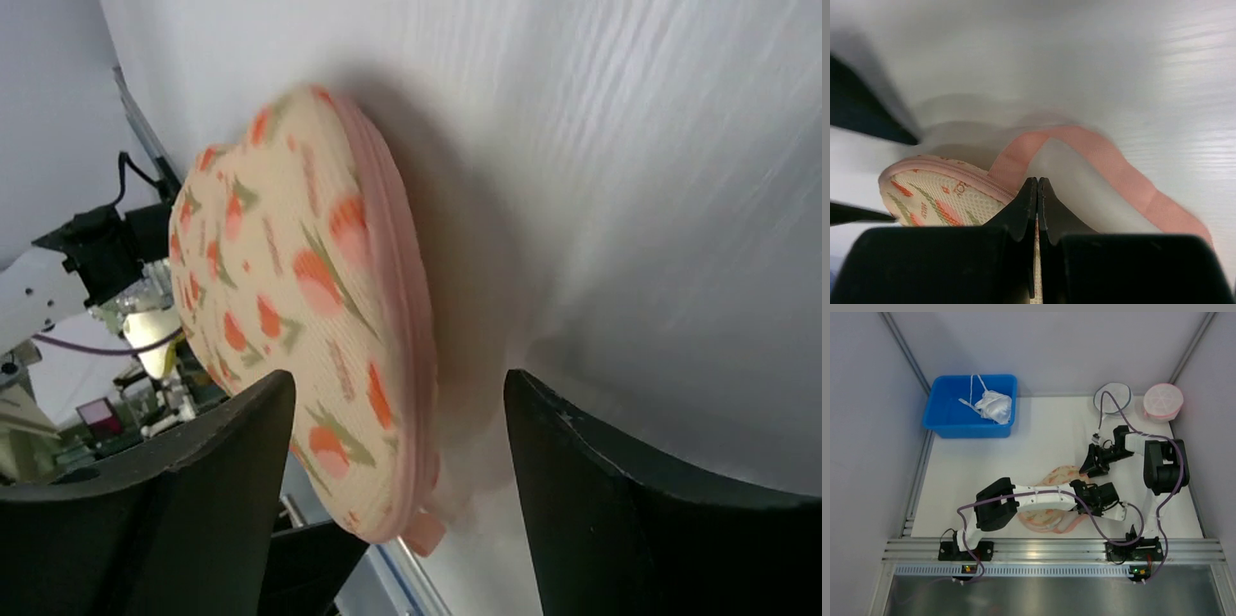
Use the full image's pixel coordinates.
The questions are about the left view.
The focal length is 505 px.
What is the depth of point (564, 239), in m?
0.12
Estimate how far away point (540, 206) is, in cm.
12.5
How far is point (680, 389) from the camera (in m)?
0.11
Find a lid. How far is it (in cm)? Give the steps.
Pixel: (276, 270)
Opposite edges: (259, 112), (358, 536)
Span in pixels = √((358 − 259)² + (536 − 112)²) = 435 px
Real span ≈ 16.5 cm
Distance from the camera = focal length × real span ÷ span in pixels = 505 × 16.5 ÷ 435 = 19.2 cm
